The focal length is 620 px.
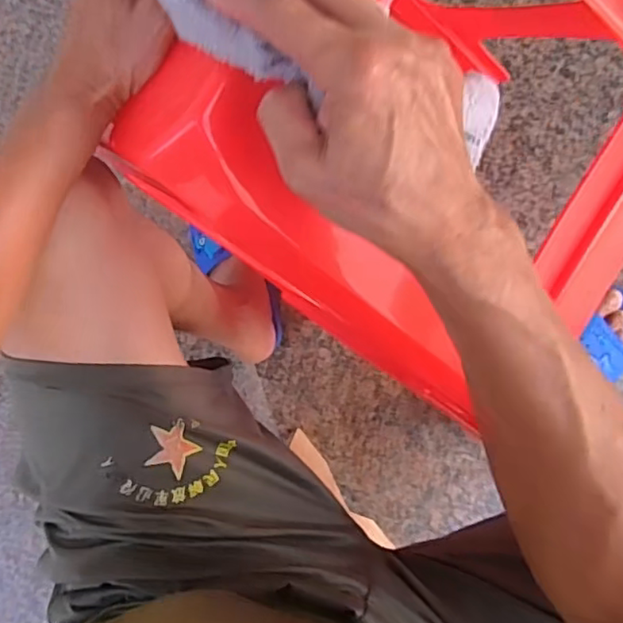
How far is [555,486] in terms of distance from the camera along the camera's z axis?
312 millimetres

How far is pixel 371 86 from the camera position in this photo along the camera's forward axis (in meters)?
0.259

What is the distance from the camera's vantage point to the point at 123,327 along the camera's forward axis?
44.0cm

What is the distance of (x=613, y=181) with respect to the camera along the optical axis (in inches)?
19.39

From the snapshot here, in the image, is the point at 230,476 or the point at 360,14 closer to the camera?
the point at 360,14

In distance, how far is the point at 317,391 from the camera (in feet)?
2.876

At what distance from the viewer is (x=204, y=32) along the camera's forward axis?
295mm

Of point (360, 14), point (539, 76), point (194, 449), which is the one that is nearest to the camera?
point (360, 14)

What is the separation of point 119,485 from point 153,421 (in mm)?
53

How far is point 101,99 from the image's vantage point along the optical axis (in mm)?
361

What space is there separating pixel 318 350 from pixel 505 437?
55.7 centimetres

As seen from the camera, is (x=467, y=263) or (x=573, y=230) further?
(x=573, y=230)

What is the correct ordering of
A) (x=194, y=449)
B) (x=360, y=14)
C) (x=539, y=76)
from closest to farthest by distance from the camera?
(x=360, y=14)
(x=194, y=449)
(x=539, y=76)

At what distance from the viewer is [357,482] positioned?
2.877 feet

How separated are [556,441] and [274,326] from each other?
0.589 metres

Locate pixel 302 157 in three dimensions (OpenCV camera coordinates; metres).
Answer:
(-0.005, -0.071, 0.279)

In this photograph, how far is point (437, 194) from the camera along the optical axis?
27.8 centimetres

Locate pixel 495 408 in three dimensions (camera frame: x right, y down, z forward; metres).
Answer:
(0.088, 0.046, 0.319)

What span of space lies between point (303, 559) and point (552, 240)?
319 mm

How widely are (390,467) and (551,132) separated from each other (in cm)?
49.8

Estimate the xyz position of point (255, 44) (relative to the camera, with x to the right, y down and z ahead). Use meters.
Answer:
(-0.028, -0.128, 0.285)

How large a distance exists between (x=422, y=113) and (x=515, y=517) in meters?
0.210

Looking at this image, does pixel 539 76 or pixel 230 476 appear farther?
pixel 539 76
